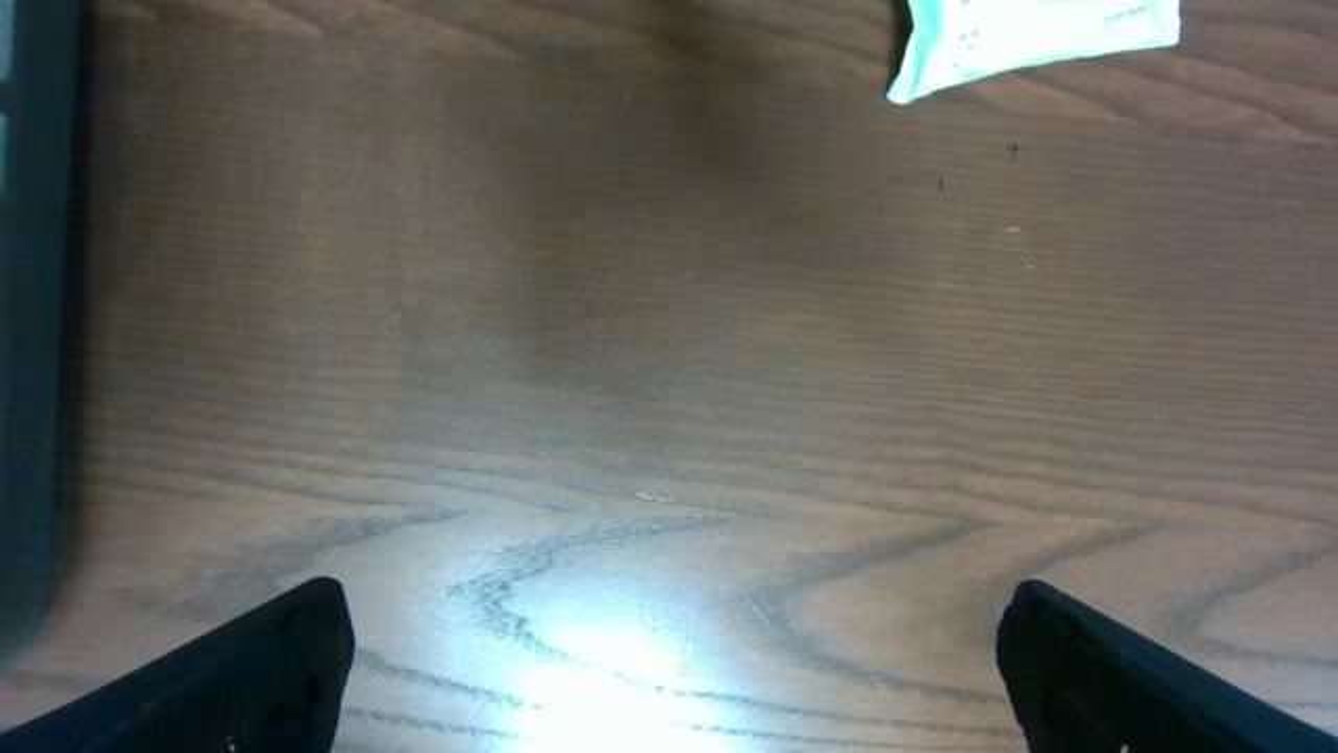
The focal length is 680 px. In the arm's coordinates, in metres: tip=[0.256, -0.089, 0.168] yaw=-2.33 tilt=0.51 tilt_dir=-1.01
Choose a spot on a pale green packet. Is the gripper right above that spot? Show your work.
Pale green packet: pixel (977, 38)
Spot straight below the gripper: (607, 476)
Gap right in the picture ≈ 0.155 m
Gap up in the picture ≈ 0.188 m
Picture right, in the arm's axes = (cos(yaw), sin(yaw)) = (cos(-2.33), sin(-2.33)) = (-0.688, -0.725)
Picture up, in the arm's axes = (-sin(yaw), cos(yaw)) = (0.725, -0.688)
Move = gap right * picture right + gap up * picture up = 0.155 * (-0.688, -0.725) + 0.188 * (0.725, -0.688) = (0.030, -0.242) m
Target = tip + move = (0.256, -0.089) + (0.030, -0.242) = (0.286, -0.331) m
Distance to move = sqrt(0.030^2 + (-0.242)^2) = 0.244 m
Lined up (within 0.02 m)? 0.244 >= 0.02, so no
